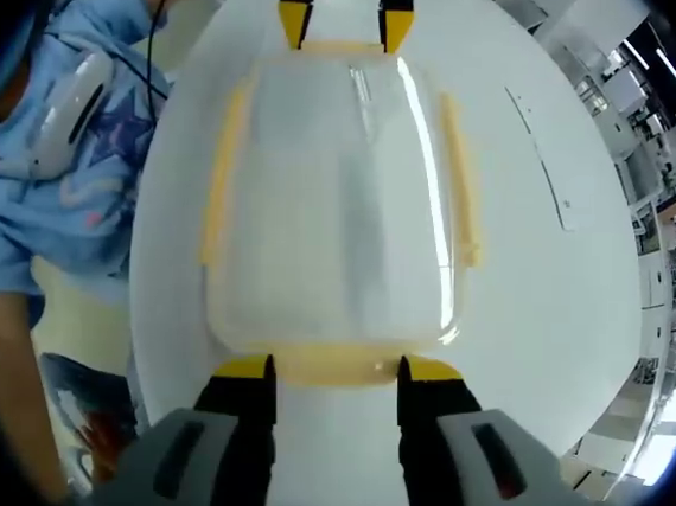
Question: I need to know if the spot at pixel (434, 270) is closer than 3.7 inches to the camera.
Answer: no

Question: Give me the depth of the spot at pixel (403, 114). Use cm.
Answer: 26.0 centimeters

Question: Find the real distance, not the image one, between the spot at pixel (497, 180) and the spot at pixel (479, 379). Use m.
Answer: 0.240 meters

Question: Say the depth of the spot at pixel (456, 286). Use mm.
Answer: 226 millimeters

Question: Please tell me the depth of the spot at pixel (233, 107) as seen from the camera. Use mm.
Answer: 236 millimeters

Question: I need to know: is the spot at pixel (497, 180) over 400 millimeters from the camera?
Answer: no

